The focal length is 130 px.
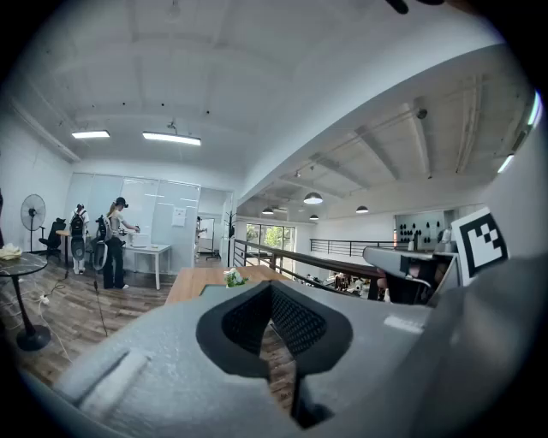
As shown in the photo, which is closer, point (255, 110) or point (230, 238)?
point (255, 110)

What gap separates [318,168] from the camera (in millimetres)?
4452

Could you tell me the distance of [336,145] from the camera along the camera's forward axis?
10.408 feet

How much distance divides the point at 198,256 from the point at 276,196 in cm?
494.0

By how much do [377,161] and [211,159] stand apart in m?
5.409

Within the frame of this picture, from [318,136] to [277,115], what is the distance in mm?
1495

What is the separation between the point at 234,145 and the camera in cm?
323.4

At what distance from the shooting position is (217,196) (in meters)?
5.527

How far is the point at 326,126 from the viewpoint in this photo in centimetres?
104.4

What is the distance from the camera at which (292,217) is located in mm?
7006

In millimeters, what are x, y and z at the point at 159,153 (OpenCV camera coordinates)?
(-3114, -1779, 2689)

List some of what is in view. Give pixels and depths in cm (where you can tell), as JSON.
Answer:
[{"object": "standing fan", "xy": [32, 210]}, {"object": "potted flower", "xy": [233, 277], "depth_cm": 78.3}]

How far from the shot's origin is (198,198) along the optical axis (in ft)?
10.558

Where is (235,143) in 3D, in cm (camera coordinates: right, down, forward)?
(-100.4, -201.0, 314.0)

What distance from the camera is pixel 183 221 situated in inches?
117.98

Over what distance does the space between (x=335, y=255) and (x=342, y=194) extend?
3556mm

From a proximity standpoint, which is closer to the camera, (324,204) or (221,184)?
(221,184)

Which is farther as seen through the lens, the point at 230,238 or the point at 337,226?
the point at 337,226
